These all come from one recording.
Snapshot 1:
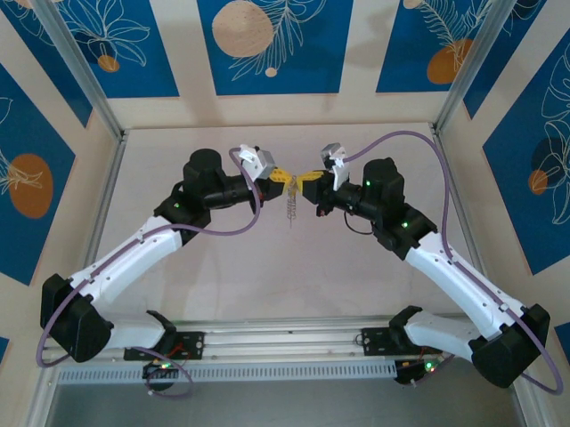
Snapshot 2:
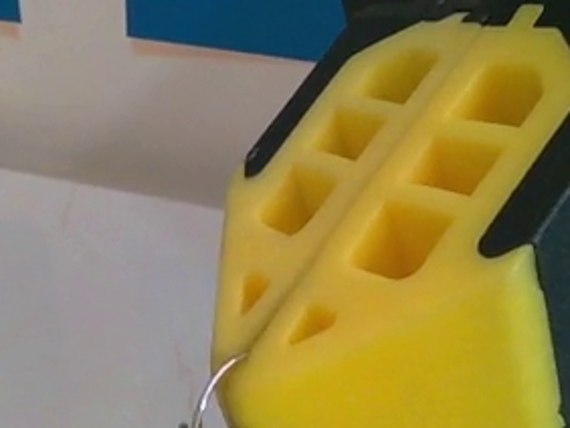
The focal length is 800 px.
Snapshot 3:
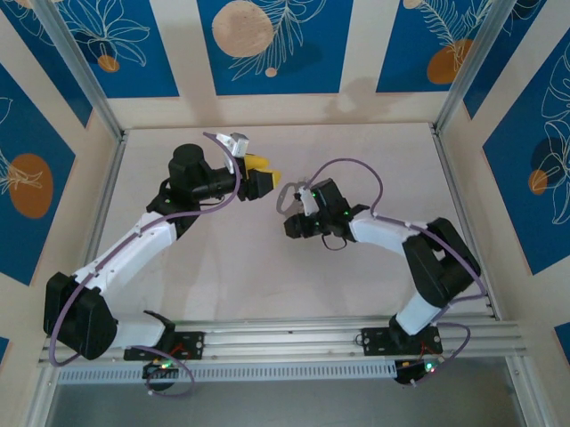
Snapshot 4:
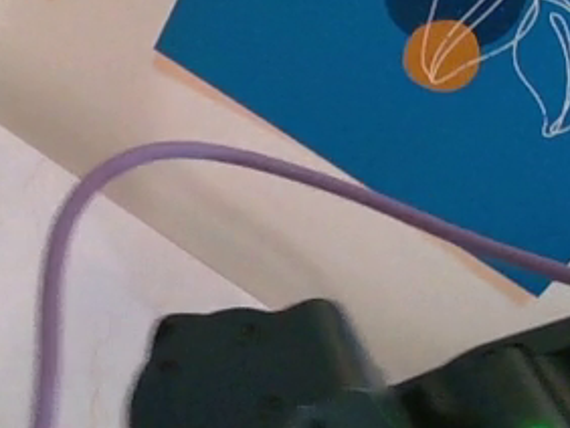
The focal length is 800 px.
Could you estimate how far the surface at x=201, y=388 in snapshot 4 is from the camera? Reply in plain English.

0.221 m.

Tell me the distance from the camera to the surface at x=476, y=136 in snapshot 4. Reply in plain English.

Looks like 0.704 m.

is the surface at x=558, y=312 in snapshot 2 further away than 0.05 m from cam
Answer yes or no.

Yes.

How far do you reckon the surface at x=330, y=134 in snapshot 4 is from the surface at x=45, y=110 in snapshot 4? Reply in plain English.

The distance is about 0.300 m.

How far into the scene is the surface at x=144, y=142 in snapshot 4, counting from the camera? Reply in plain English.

I'd say 0.788 m.

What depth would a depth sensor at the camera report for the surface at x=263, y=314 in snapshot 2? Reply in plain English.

0.103 m from the camera.

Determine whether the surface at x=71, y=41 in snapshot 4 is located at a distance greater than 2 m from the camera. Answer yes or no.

No.

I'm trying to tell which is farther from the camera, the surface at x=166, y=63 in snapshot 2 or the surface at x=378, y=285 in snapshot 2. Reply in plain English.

The surface at x=166, y=63 in snapshot 2 is further.

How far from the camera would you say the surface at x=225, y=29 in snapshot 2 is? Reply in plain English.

0.703 m or so.

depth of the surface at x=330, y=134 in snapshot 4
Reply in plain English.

Its depth is about 0.735 m.

